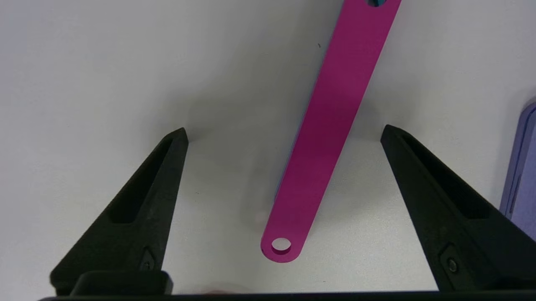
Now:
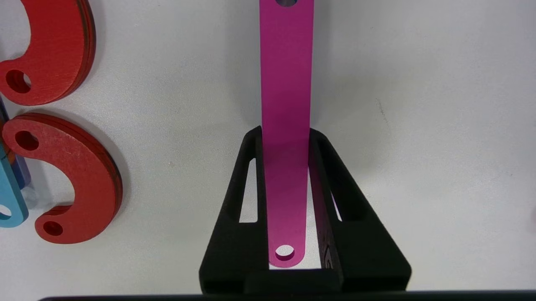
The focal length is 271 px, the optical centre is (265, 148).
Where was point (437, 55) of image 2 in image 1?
out of view
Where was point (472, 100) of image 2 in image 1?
out of view
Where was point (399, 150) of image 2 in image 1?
out of view
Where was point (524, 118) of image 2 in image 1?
out of view
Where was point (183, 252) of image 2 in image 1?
out of view
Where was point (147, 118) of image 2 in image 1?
out of view
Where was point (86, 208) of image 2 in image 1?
out of view
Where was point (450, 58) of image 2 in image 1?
out of view
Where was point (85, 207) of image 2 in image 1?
out of view
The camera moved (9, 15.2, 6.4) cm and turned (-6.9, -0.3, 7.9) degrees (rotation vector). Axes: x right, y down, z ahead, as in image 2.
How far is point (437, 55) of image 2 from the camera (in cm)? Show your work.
Match in image 1: out of view, so can't triangulate
Depth ≈ 11.7 cm
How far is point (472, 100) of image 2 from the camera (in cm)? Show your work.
Match in image 1: out of view, so can't triangulate
Depth ≈ 12.4 cm
